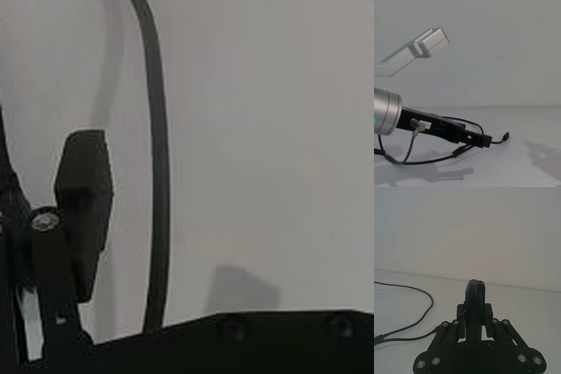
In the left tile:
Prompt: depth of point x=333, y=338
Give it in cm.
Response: 11.7 centimeters.

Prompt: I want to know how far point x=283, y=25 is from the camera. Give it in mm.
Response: 256 millimeters.

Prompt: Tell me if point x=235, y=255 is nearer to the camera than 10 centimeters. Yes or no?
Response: No.

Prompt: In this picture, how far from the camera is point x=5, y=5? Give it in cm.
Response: 26.3 centimeters.

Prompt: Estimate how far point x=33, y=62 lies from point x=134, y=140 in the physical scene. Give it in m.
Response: 0.046 meters.

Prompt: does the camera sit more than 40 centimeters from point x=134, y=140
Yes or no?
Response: No.

